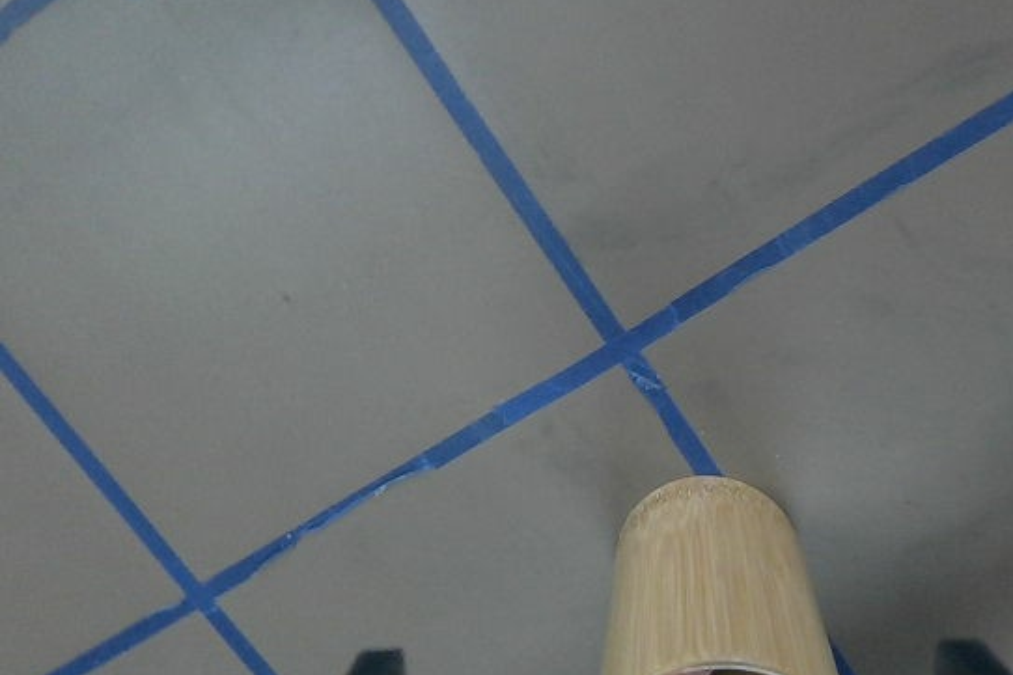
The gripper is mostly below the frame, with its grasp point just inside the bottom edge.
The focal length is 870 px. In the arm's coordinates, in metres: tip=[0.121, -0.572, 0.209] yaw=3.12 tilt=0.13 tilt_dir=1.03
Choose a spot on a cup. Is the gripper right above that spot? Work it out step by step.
Cup: at (711, 575)
Spot straight below the gripper: (661, 377)
Gap right in the picture ~ 0.017 m
Gap up in the picture ~ -0.050 m
Picture right, in the arm's axes = (cos(yaw), sin(yaw)) = (cos(3.12), sin(3.12)) = (-1.000, 0.022)
Picture up, in the arm's axes = (-sin(yaw), cos(yaw)) = (-0.022, -1.000)
Move = gap right * picture right + gap up * picture up = 0.017 * (-1.000, 0.022) + (-0.050) * (-0.022, -1.000) = (-0.016, 0.050) m
Goal = tip + move = (0.121, -0.572) + (-0.016, 0.050) = (0.105, -0.522) m
Distance to move = sqrt((-0.016)**2 + 0.050**2) = 0.052 m
Lined up (within 0.02 m)? 0.052 >= 0.02, so no
